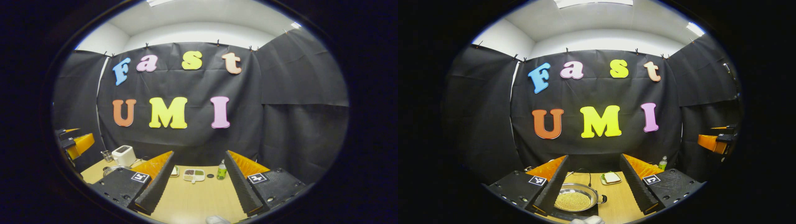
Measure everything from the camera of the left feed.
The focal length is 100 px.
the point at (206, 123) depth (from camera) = 87 centimeters
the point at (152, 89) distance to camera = 84 centimeters
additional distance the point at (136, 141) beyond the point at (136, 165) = 17 centimeters
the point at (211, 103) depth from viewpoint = 87 centimeters
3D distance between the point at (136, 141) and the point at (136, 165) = 27 centimeters
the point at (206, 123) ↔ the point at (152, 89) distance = 61 centimeters
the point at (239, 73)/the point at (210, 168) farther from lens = The point at (239, 73)
